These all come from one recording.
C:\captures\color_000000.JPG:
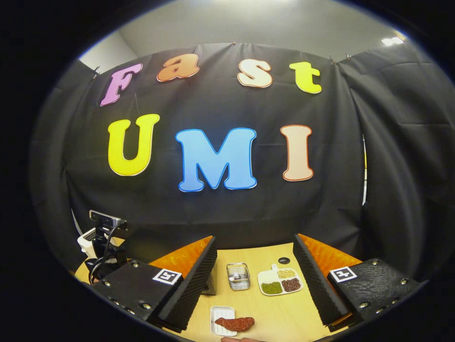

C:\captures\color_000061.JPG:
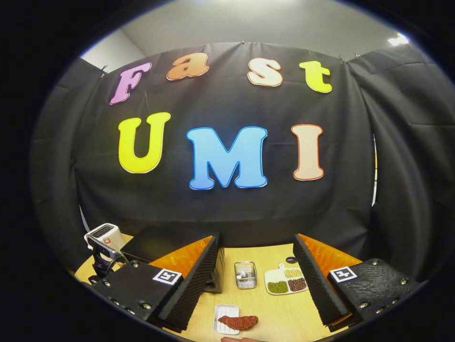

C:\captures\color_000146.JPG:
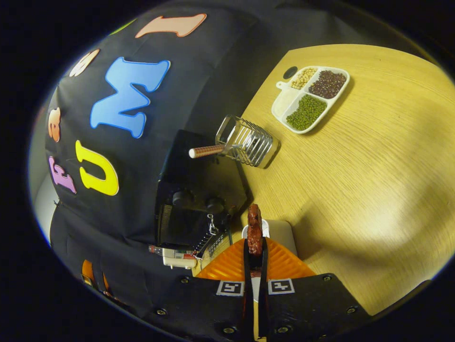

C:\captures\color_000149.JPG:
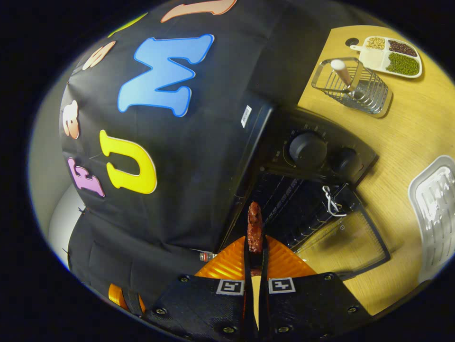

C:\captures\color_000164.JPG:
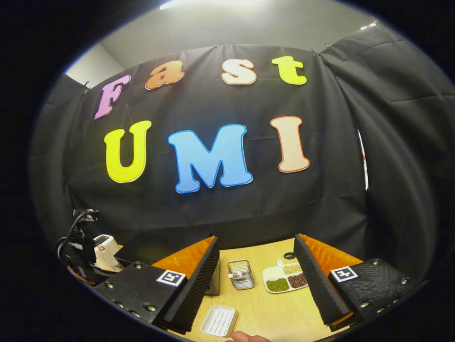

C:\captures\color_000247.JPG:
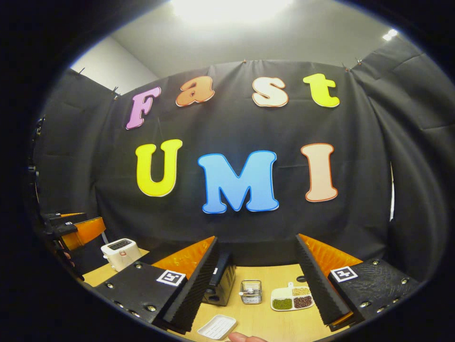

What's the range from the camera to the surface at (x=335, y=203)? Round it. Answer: Close to 53 centimeters.
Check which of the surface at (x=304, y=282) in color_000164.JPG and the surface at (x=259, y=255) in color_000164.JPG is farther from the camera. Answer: It's the surface at (x=259, y=255) in color_000164.JPG.
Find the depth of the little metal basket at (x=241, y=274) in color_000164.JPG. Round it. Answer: Looks like 38 centimeters.
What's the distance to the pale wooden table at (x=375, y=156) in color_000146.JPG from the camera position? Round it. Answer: The camera is 10 centimeters from the pale wooden table at (x=375, y=156) in color_000146.JPG.
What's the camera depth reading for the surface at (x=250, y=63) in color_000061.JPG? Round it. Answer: The depth is 58 centimeters.
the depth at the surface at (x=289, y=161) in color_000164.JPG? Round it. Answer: It's roughly 63 centimeters from the lens.
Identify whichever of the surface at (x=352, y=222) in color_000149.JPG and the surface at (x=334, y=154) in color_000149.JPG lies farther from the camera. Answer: the surface at (x=352, y=222) in color_000149.JPG
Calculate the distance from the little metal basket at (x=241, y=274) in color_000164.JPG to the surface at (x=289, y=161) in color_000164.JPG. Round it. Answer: 56 centimeters or so.
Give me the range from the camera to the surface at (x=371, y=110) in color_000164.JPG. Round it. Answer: Somewhere near 39 centimeters.
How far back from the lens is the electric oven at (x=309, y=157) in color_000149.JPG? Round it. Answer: About 13 centimeters from the camera.
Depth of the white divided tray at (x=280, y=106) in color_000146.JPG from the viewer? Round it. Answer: Somewhere near 27 centimeters.
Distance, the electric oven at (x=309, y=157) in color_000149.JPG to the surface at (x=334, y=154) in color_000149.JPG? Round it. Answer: Estimated: 5 centimeters.
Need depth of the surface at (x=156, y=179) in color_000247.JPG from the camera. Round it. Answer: Maybe 70 centimeters.
